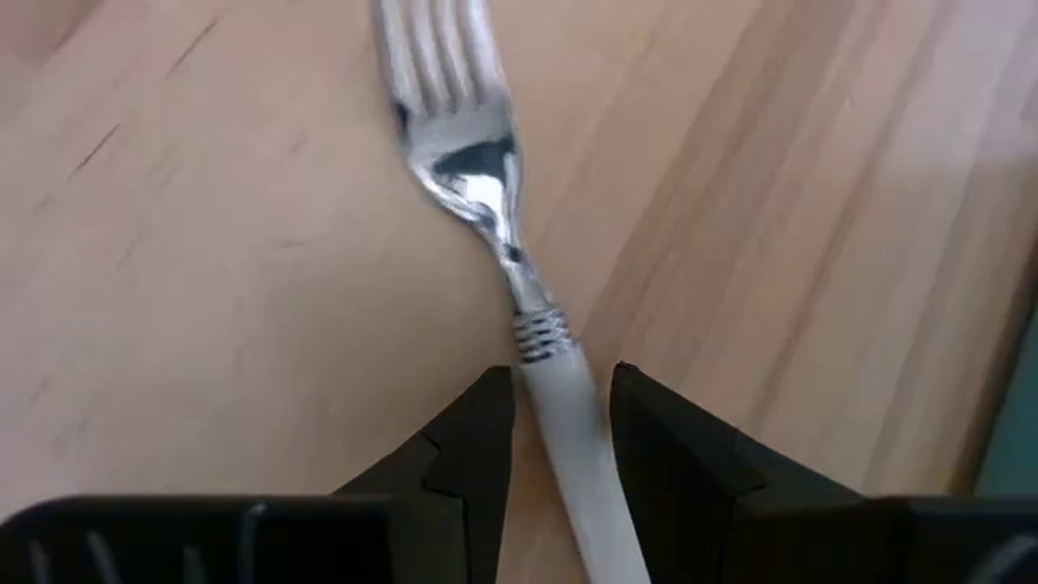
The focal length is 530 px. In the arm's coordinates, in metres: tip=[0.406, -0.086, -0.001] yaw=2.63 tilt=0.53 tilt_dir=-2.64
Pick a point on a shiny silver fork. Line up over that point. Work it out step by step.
Shiny silver fork: at (485, 193)
Where the gripper would land: (565, 384)
Gap right in the image ≈ -0.018 m
Gap up in the image ≈ 0.038 m
Image right, in the arm's axes = (cos(yaw), sin(yaw)) = (cos(2.63), sin(2.63)) = (-0.872, 0.490)
Image up, in the arm's axes = (-sin(yaw), cos(yaw)) = (-0.490, -0.872)
Move = gap right * image right + gap up * image up = -0.018 * (-0.872, 0.490) + 0.038 * (-0.490, -0.872) = (-0.003, -0.042) m
Target = tip + move = (0.406, -0.086) + (-0.003, -0.042) = (0.403, -0.128) m
Distance to move = sqrt((-0.003)^2 + (-0.042)^2) = 0.042 m
Lined up already (within 0.02 m)? 0.042 >= 0.02, so no
